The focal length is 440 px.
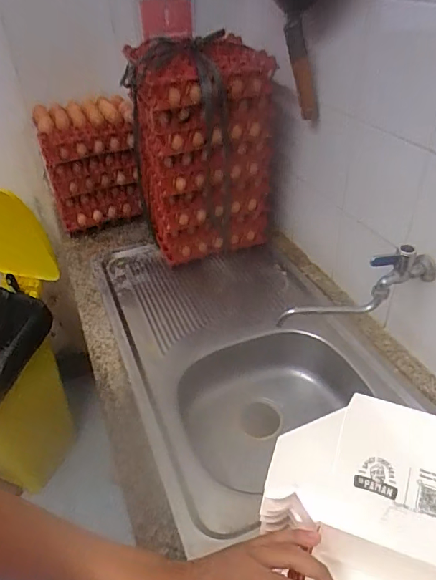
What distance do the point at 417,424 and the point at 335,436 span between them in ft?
0.25

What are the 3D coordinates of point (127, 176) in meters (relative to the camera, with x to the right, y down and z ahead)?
(-0.272, -0.341, 1.332)

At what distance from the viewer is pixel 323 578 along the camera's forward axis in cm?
36.3

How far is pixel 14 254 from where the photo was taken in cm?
141.5

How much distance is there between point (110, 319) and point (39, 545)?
0.69m

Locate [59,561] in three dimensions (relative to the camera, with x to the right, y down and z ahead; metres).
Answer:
(-0.139, 0.238, 0.390)

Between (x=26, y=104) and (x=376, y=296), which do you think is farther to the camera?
(x=26, y=104)

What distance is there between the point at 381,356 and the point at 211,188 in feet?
1.85

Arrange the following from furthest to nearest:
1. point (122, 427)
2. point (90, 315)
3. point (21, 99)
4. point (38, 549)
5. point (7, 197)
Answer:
point (21, 99) → point (7, 197) → point (90, 315) → point (122, 427) → point (38, 549)

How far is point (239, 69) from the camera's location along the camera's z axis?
1056mm

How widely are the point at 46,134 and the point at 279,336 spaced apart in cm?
86.1

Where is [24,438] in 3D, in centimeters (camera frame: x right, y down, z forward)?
(-65.2, 50.0, 149.2)

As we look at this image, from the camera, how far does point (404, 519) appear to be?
0.39 meters

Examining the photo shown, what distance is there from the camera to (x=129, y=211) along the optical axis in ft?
4.60

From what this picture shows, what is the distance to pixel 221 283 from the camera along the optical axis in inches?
47.69

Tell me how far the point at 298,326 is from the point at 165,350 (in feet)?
1.02

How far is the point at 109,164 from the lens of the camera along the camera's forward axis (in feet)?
4.38

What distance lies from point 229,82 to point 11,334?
3.506 ft

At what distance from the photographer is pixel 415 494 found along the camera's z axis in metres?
0.40

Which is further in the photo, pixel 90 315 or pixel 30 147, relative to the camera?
pixel 30 147

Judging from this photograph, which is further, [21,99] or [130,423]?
[21,99]

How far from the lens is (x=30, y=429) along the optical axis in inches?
60.33

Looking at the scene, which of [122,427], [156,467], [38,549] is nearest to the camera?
[38,549]
